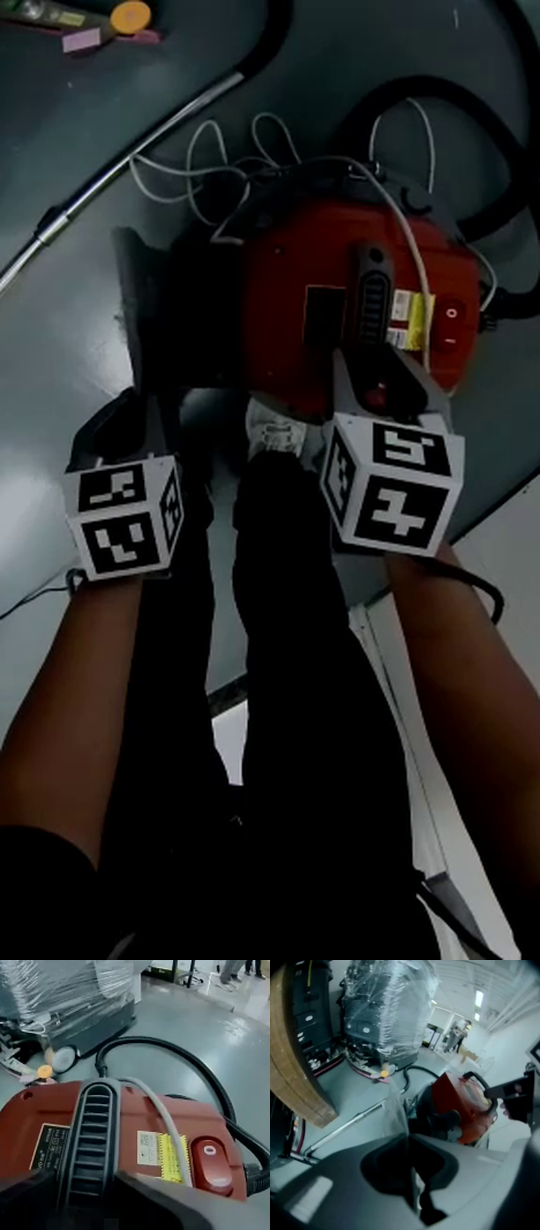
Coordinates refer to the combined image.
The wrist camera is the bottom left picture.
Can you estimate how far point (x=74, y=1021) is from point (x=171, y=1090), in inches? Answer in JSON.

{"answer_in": 19.1}

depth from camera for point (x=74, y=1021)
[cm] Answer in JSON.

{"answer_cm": 62.8}

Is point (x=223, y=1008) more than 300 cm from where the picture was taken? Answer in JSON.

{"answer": false}

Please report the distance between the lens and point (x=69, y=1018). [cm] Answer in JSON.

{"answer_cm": 59.9}

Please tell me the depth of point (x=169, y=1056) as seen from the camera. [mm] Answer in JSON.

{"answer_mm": 882}

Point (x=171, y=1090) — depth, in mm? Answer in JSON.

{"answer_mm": 745}

